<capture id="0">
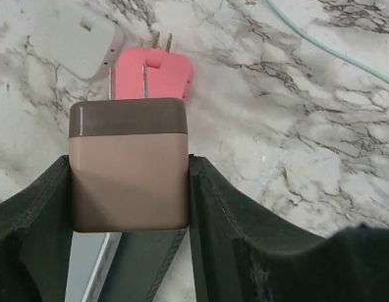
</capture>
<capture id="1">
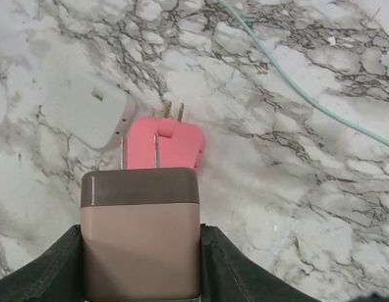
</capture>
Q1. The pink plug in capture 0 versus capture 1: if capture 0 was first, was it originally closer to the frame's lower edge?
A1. no

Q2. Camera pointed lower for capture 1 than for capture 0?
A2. no

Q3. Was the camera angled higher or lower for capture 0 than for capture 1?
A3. lower

